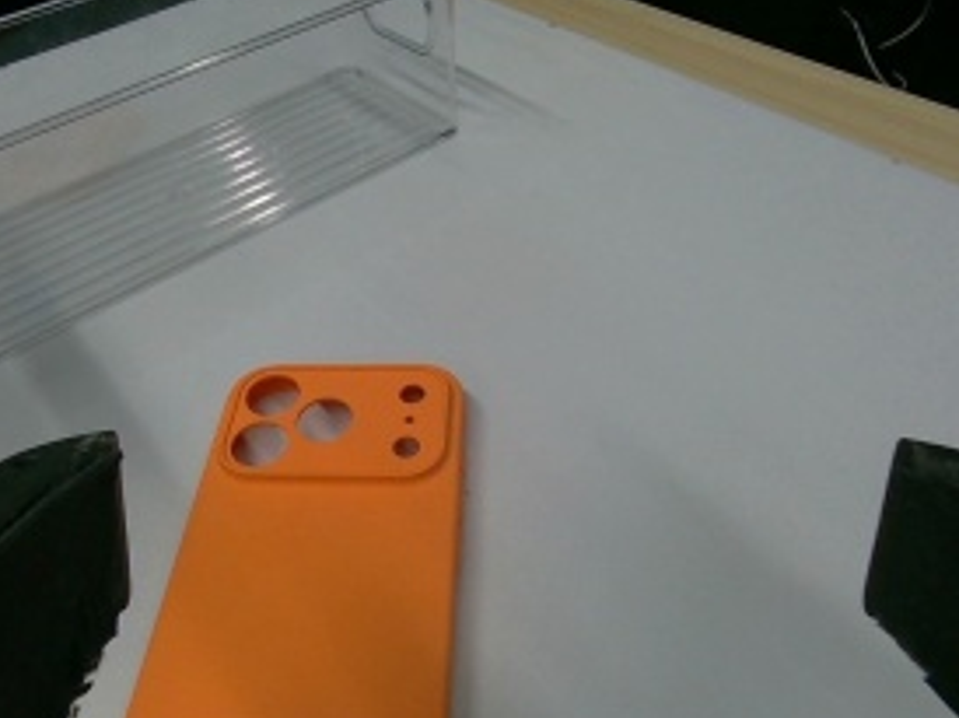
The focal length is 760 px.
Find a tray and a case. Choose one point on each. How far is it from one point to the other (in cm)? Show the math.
Tray: at (152, 190), depth ≈ 34.3 cm
Case: at (309, 558), depth ≈ 20.0 cm
Difference across the image ≈ 16.4 cm
Depth difference = 34.3 - 20.0 = 14.3 cm
Total distance = sqrt(difference across the image^2 + depth difference^2) = sqrt(16.4^2 + 14.3^2) = 21.8 cm
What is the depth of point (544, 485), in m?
0.22
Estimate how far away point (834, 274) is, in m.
0.27
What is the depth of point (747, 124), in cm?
34.1
